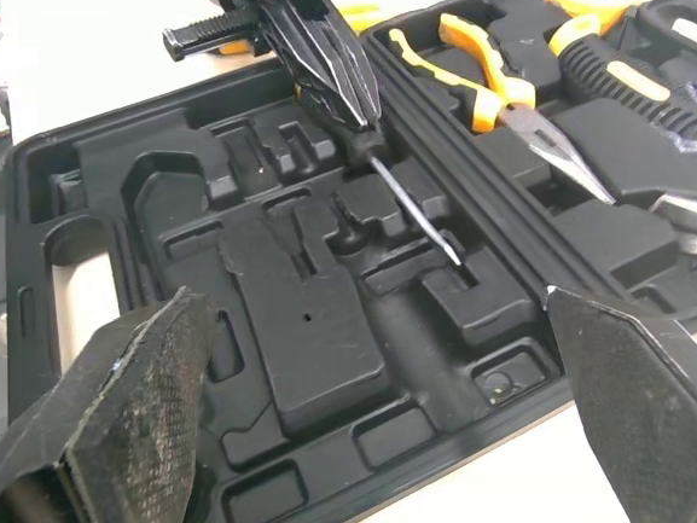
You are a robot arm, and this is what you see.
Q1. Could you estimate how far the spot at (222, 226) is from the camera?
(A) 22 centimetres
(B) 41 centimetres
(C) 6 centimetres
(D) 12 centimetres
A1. A

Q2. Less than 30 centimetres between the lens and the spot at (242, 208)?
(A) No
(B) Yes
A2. B

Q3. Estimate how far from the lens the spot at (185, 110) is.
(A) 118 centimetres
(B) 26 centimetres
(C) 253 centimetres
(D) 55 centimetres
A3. B

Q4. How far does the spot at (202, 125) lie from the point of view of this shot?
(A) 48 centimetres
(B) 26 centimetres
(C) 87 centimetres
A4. B

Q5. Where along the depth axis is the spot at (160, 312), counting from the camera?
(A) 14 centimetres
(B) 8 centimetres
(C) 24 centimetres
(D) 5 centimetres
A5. B

